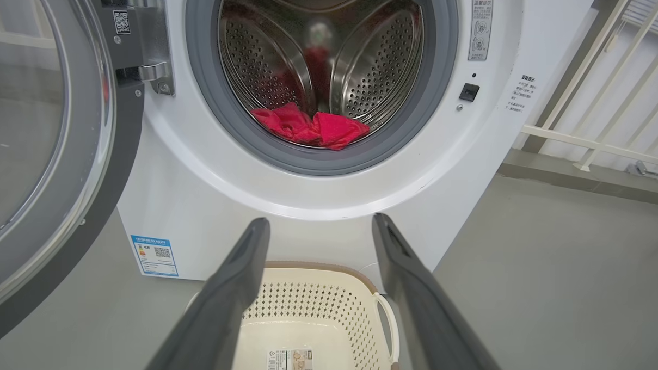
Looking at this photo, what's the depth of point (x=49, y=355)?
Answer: Close to 37.3cm.
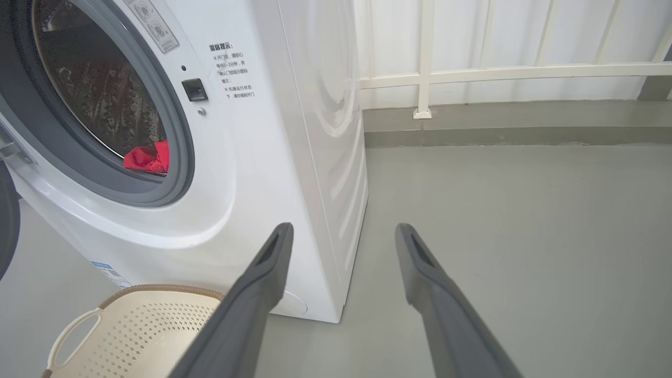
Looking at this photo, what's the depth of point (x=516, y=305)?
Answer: Close to 45.3cm.
